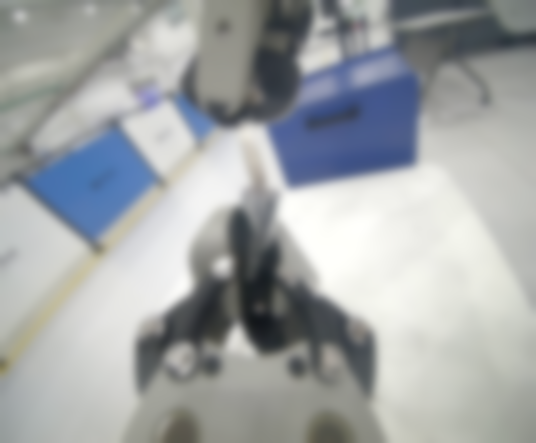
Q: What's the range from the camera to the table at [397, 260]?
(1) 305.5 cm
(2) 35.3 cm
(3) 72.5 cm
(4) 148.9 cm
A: (2)
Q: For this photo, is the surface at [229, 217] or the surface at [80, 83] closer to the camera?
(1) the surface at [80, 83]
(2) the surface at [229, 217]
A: (2)
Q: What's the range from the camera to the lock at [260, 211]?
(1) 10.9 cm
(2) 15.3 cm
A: (1)
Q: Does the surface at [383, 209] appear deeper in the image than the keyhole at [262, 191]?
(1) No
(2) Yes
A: (2)
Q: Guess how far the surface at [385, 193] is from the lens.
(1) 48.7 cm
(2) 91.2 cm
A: (1)
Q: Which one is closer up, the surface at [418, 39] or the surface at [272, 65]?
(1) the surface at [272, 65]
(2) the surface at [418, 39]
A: (1)
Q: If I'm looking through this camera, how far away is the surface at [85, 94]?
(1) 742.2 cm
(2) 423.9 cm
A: (2)
